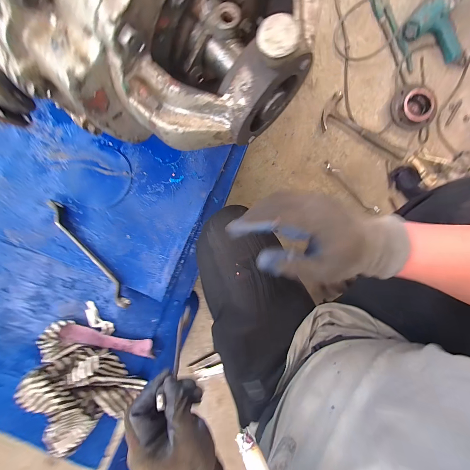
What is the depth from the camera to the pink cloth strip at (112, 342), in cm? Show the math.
Edges: (59, 331), (152, 348)
Real size across the view ≈ 24.7 cm
Apparent size = √((152 − 59)² + (348 − 331)²) = 95 px
Focal length ≈ 230 px
Depth = focal length × real size ÷ apparent size = 230 × 24.7 ÷ 95 = 59.8 cm
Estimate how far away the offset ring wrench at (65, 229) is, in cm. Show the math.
Edges: (49, 200), (127, 307)
Real size across the view ≈ 33.9 cm
Apparent size = √((127 − 49)² + (307 − 200)²) = 132 px
Depth = focal length × real size ÷ apparent size = 230 × 33.9 ÷ 132 = 59.1 cm
